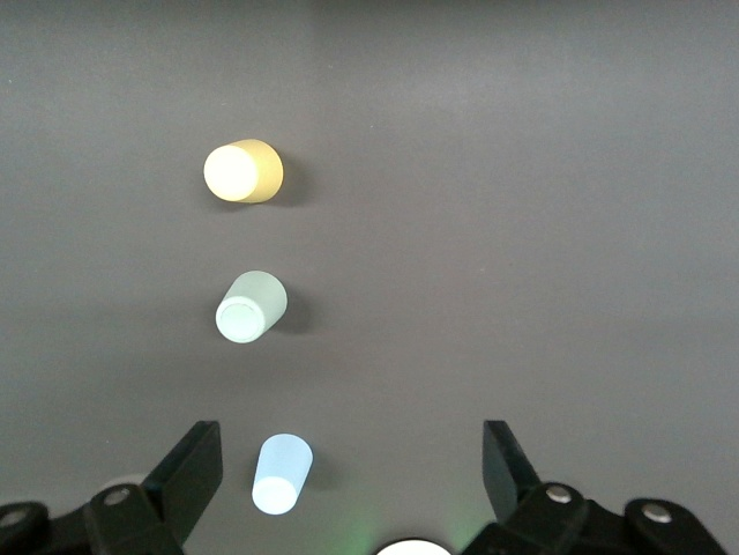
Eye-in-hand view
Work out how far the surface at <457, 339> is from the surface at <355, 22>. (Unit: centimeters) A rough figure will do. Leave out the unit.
41
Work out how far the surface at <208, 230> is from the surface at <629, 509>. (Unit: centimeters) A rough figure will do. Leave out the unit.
55
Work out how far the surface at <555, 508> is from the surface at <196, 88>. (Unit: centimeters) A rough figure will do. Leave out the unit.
56
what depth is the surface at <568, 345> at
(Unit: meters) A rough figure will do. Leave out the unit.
0.61
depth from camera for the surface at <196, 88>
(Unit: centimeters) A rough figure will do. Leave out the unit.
52
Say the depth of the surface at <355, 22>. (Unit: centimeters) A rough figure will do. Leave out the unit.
50
